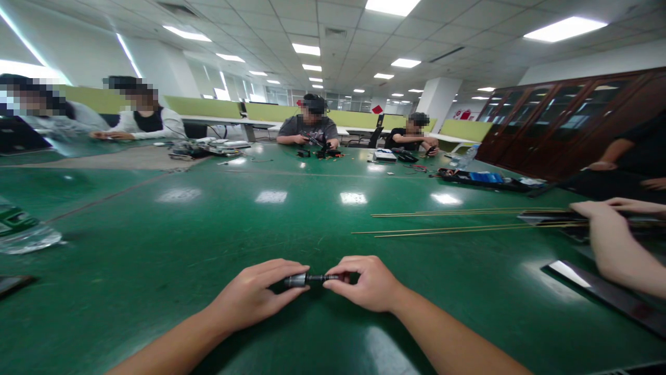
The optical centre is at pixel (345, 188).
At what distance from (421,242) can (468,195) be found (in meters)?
0.49

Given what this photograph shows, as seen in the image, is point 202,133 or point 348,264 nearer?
point 348,264

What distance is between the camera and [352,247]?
40.5 cm

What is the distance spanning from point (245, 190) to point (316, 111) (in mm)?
1279

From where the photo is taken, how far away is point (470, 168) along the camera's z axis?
1117 mm

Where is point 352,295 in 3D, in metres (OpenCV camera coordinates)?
(0.010, 0.208, 0.237)

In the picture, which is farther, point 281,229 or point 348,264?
point 281,229

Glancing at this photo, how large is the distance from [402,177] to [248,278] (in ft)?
2.79

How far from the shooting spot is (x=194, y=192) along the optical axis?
0.60 metres

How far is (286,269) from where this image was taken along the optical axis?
24.3 centimetres

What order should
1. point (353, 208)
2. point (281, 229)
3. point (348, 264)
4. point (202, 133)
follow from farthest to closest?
point (202, 133)
point (353, 208)
point (281, 229)
point (348, 264)

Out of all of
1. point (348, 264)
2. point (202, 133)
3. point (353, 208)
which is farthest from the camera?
point (202, 133)

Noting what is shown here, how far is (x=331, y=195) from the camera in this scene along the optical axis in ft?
2.13

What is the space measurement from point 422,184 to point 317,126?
47.95 inches

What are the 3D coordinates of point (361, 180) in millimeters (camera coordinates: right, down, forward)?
(80, -50, 822)

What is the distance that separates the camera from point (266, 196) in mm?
595

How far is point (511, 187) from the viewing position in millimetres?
849

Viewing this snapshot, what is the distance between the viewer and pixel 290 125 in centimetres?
144.8

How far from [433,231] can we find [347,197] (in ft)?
1.06

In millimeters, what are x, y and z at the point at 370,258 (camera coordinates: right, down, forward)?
(41, 156, 271)

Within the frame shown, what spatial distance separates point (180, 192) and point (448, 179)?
48.86 inches

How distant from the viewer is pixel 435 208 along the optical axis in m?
0.62
